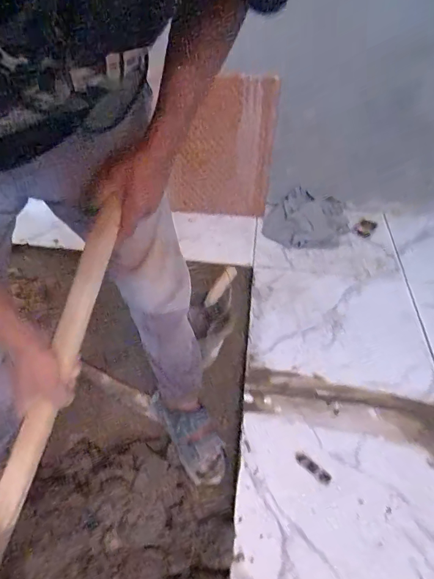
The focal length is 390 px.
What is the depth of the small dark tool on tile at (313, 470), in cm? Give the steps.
Opposite edges: (296, 453), (330, 482)
Physical size ~ 9.7 cm
Size in the image = sqrt((330 - 296)**2 + (482 - 453)**2) = 45 px
Depth = focal length * physical size / size in the image = 390 * 9.7 / 45 = 84.1 cm
